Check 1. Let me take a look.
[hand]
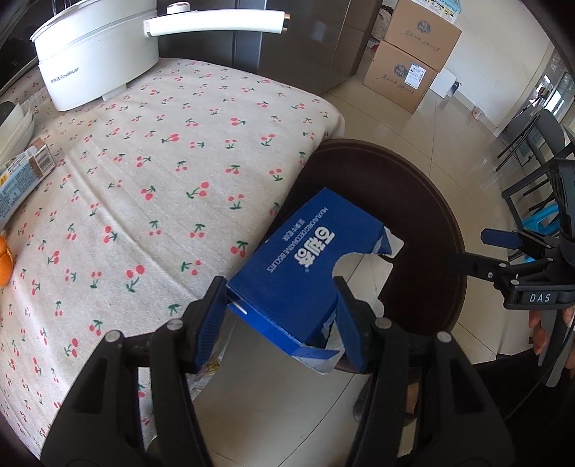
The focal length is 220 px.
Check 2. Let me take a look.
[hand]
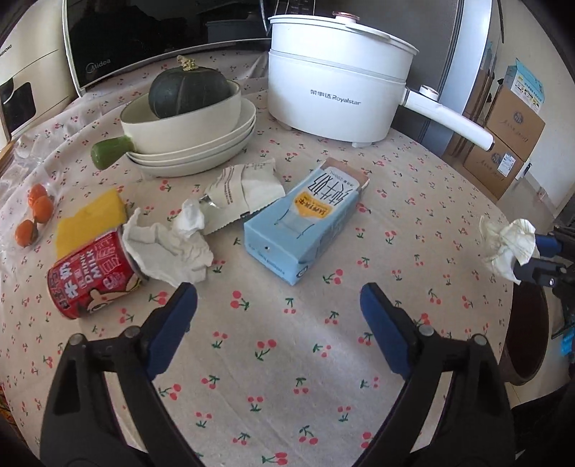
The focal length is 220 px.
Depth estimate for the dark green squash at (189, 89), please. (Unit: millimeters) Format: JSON {"result_mm": 185}
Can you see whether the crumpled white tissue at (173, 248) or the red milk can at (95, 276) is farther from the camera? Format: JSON {"result": "crumpled white tissue"}
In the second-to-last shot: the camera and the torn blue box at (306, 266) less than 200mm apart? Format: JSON {"result": true}
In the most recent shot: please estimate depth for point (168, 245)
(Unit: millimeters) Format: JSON {"result_mm": 169}
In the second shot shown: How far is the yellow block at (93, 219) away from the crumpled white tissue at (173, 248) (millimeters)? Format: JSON {"result_mm": 90}
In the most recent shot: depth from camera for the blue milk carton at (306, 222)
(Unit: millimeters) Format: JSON {"result_mm": 151}
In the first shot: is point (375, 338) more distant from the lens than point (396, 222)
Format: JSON {"result": false}
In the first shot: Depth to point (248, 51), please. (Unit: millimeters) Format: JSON {"result_mm": 335}
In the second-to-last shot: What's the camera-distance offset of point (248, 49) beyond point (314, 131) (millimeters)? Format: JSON {"result_mm": 129}
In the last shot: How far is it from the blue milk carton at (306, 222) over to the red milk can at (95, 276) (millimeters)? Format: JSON {"result_mm": 155}
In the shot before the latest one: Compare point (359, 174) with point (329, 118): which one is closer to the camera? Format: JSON {"result": "point (329, 118)"}
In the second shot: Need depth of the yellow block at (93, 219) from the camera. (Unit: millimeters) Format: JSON {"result_mm": 154}
